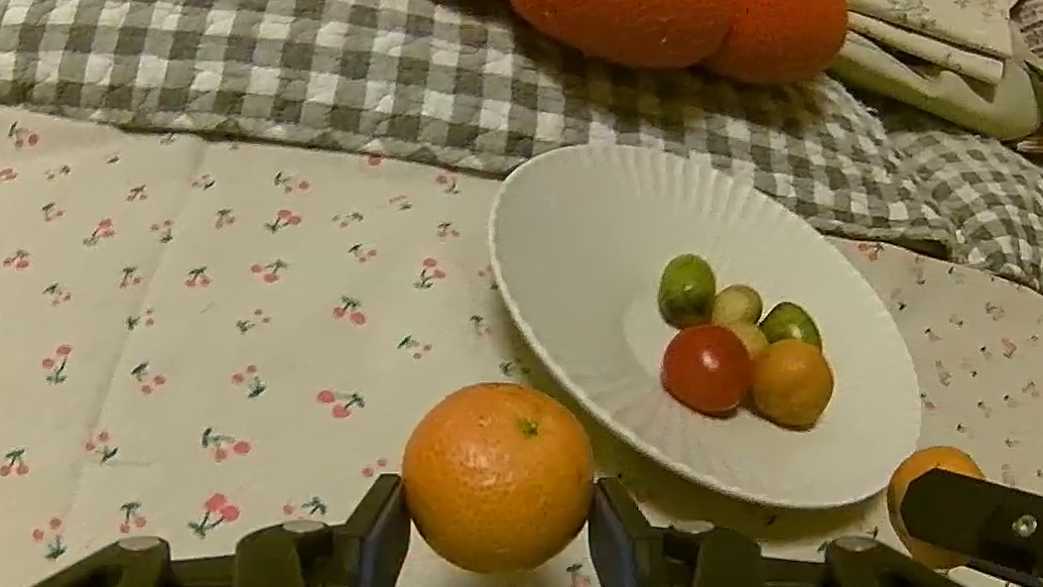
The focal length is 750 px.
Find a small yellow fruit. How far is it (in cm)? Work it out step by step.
Location: (792, 387)
Edges: (772, 420), (810, 344)
Size in pixels = √((810 - 772)² + (420 - 344)²) = 85 px
Actual size ≈ 3.4 cm
Depth = focal length × actual size / size in pixels = 750 × 3.4 / 85 = 30.0 cm
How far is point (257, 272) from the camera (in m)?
0.306
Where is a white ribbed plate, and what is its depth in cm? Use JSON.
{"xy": [585, 228], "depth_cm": 33.7}
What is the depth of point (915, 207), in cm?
44.0
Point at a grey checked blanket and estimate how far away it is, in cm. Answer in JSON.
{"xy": [227, 0], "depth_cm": 35.4}
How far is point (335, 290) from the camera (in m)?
0.305
